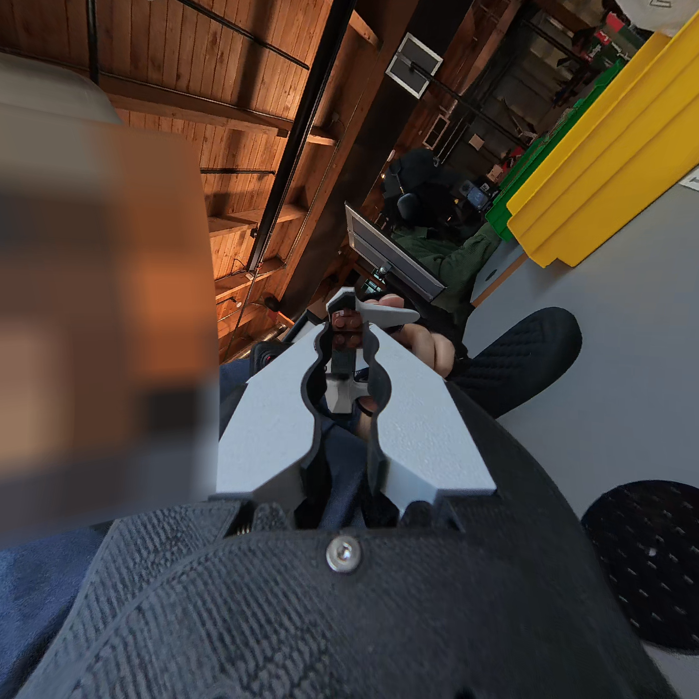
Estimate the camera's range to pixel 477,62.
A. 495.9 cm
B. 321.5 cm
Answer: A
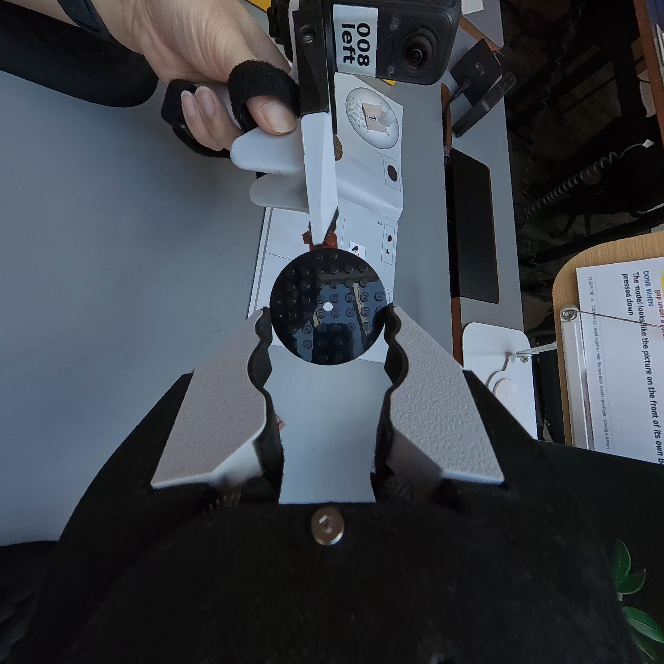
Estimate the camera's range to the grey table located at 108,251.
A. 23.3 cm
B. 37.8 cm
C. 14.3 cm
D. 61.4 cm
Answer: A
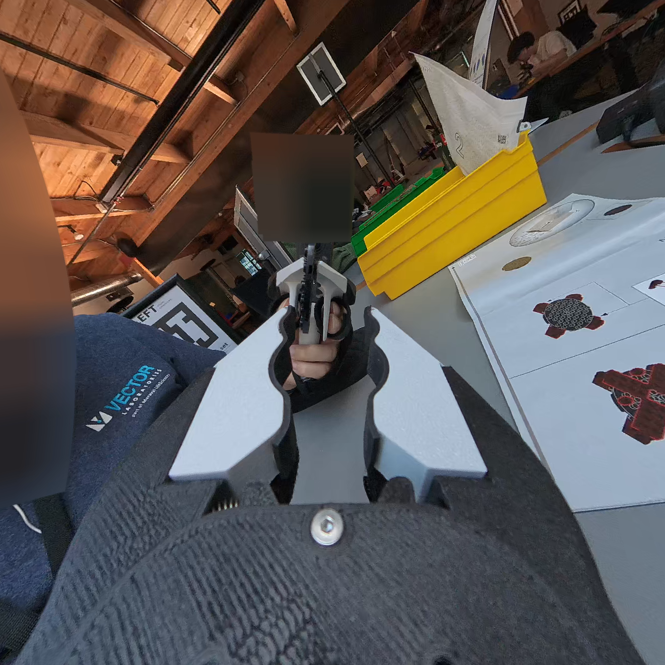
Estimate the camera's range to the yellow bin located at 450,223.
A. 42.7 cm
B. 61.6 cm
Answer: A
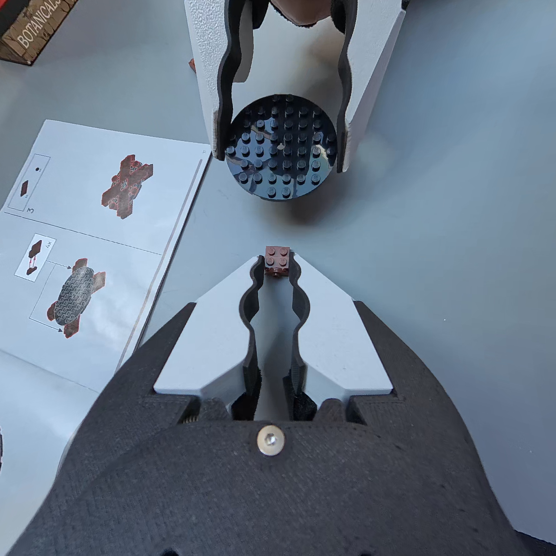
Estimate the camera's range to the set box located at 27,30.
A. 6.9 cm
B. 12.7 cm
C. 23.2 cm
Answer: C
